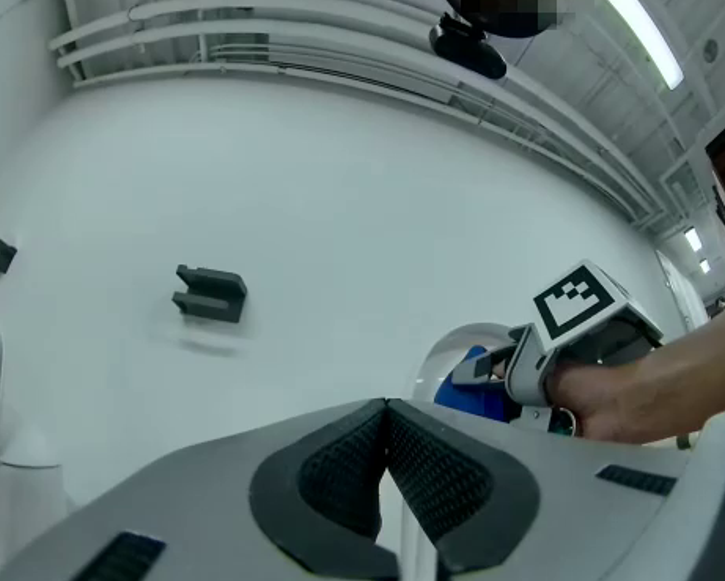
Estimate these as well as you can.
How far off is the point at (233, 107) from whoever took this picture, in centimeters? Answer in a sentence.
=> From the lens, the point at (233, 107) is about 105.2 cm away.
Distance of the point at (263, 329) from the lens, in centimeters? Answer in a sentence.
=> The depth of the point at (263, 329) is 62.6 cm.
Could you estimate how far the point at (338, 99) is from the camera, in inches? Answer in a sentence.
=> The distance from the camera to the point at (338, 99) is 50.2 in.
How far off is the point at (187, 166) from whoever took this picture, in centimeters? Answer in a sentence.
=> In camera coordinates, the point at (187, 166) has a depth of 82.3 cm.
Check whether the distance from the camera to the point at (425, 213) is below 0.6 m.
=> no
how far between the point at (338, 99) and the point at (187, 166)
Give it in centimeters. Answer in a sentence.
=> A string stretched from the point at (338, 99) to the point at (187, 166) would measure 101.5 cm.
